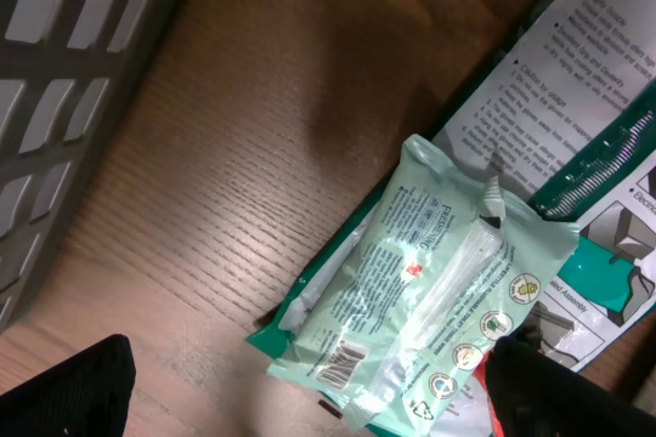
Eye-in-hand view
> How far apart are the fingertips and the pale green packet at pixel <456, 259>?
0.090 m
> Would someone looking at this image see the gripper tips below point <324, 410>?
no
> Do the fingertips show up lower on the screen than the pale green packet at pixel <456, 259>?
yes
